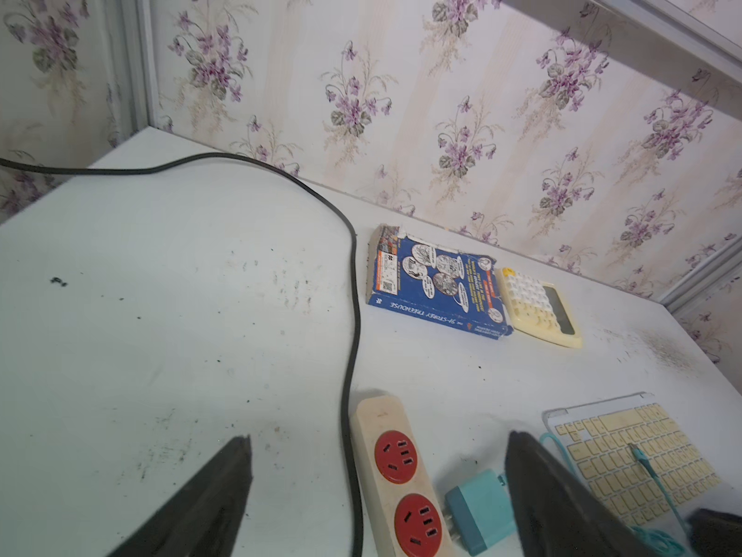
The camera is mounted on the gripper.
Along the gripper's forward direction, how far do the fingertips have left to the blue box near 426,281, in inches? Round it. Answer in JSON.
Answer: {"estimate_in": 12}
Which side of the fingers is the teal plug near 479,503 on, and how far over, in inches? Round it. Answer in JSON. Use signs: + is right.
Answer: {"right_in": 3}
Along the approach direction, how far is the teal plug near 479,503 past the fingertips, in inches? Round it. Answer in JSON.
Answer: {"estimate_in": 3}
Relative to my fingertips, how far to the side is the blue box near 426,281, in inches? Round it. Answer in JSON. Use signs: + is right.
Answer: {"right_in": 2}
